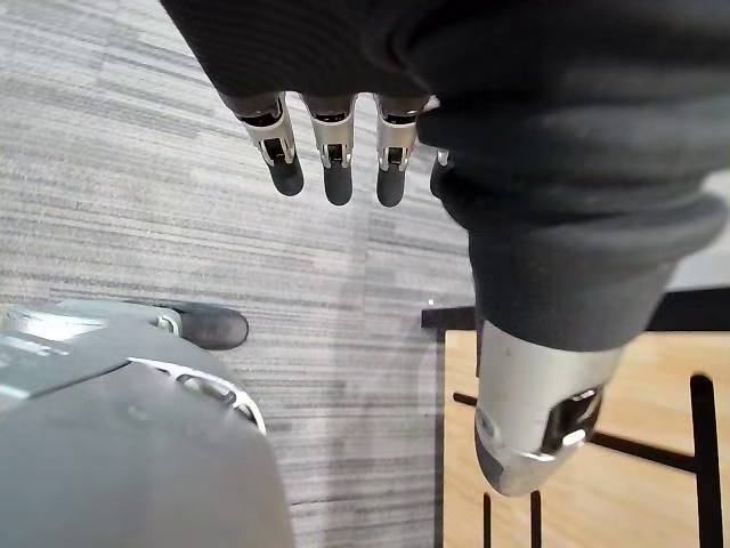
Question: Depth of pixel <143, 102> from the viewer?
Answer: About 52.9 centimetres.

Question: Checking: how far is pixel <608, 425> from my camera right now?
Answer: About 30.7 centimetres.

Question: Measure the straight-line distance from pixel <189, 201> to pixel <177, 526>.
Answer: About 51.8 centimetres.

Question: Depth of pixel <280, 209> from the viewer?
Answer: About 58.5 centimetres.

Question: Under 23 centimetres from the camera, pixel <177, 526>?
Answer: Yep.

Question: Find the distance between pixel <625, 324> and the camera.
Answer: About 6.7 centimetres.

